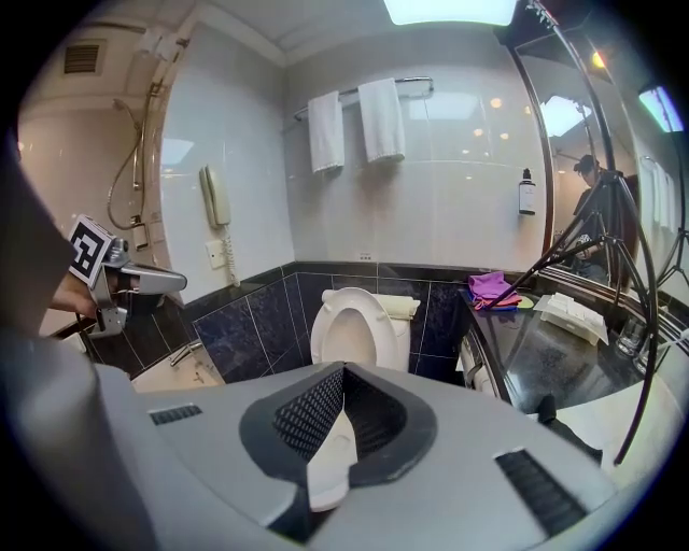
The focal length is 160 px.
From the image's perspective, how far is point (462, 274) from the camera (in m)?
0.57

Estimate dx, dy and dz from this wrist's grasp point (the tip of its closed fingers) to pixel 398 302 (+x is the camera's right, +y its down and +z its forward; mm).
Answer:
(227, 39, 534)

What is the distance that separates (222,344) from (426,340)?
35.35 inches

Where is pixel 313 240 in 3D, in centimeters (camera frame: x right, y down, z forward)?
(-15.6, -20.0, 79.1)

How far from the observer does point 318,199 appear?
70.8 centimetres

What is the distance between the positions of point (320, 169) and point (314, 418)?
2.332ft

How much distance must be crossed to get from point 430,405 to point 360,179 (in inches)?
28.61

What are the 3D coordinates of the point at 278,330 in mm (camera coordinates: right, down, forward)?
(-350, 266, 799)

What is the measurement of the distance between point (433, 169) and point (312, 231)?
59.1cm

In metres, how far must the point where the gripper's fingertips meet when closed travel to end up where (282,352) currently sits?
0.87

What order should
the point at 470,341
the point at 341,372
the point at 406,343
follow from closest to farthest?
the point at 341,372, the point at 470,341, the point at 406,343

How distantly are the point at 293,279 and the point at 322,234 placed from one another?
0.31 m

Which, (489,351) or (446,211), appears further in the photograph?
(446,211)

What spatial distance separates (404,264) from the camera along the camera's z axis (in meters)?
0.65

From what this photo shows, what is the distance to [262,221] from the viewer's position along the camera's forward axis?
654 millimetres

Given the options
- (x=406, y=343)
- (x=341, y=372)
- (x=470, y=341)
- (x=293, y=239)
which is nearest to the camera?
(x=341, y=372)

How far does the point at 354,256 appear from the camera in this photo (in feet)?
2.40

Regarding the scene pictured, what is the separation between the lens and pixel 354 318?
589 millimetres

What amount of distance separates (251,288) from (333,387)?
0.67 m

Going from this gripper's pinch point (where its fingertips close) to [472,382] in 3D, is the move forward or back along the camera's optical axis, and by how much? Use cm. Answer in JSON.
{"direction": "forward", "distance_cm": 23.4}

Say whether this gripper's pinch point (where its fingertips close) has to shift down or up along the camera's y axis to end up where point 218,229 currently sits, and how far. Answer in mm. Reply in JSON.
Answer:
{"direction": "up", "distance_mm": 233}

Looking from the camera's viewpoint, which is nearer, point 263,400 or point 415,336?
point 263,400

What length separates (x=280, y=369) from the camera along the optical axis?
0.81 meters

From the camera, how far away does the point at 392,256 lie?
66.5cm

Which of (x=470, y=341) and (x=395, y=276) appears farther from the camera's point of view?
(x=395, y=276)

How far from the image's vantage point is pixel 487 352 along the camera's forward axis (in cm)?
30.0

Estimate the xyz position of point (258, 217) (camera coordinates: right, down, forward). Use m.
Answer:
(-0.376, -0.274, 0.637)
